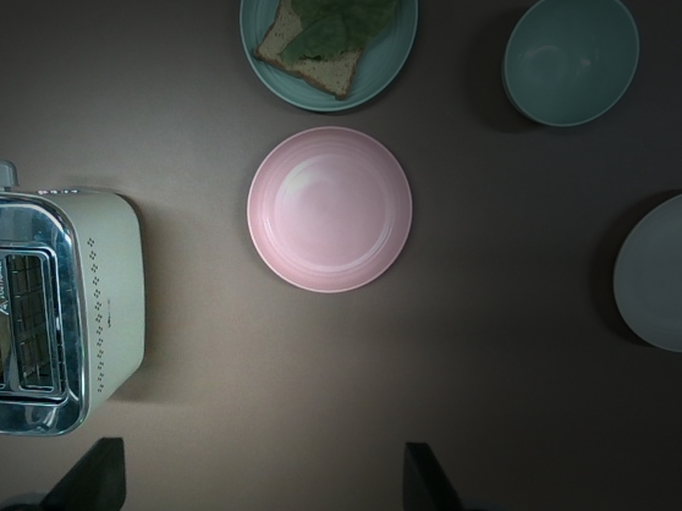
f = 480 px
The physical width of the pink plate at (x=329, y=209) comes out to 0.201m.
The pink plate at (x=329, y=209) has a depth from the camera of 0.591m.
